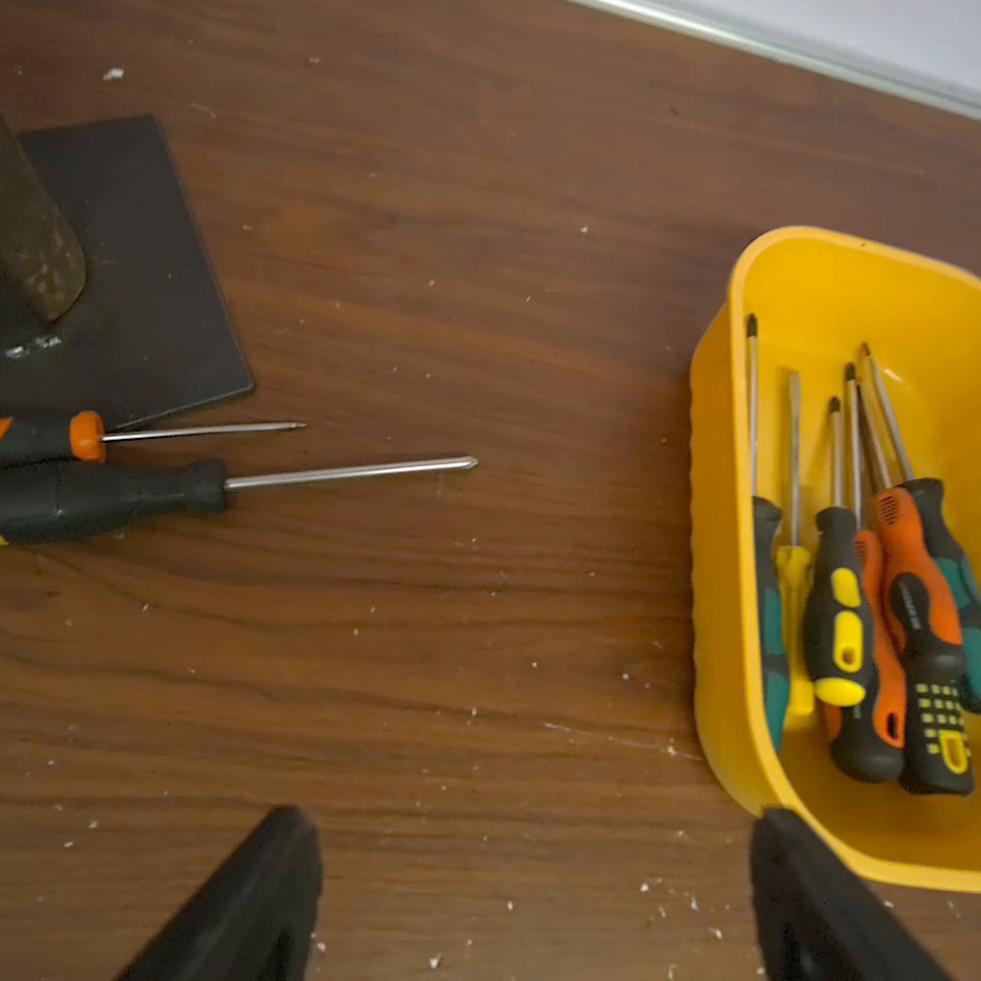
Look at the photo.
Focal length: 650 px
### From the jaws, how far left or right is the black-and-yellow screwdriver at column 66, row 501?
16.2 cm left.

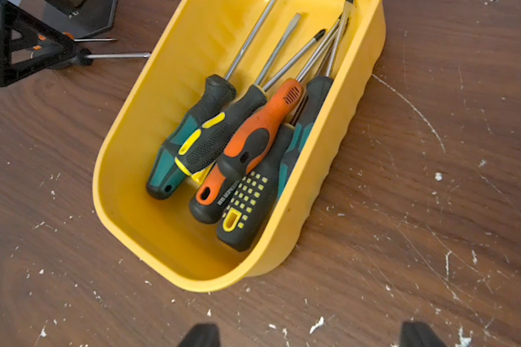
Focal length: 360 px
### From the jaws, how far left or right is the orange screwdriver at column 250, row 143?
3.2 cm left.

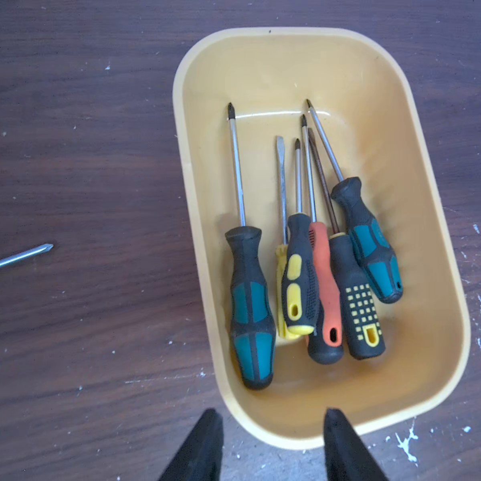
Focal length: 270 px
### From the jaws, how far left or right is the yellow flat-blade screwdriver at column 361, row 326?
6.8 cm right.

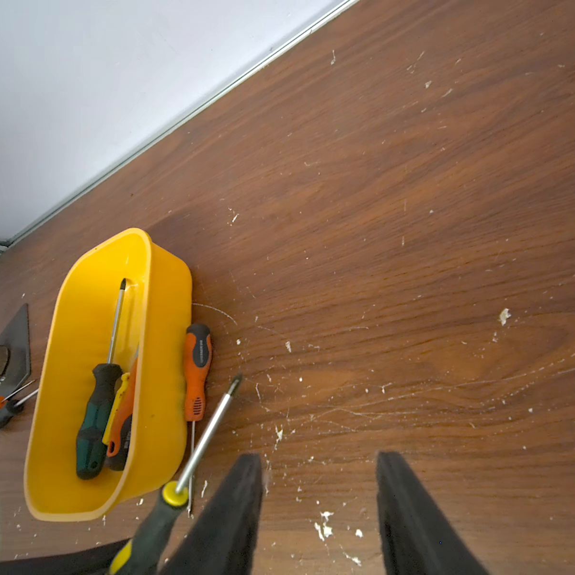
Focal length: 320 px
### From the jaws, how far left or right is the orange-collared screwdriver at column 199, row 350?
10.4 cm left.

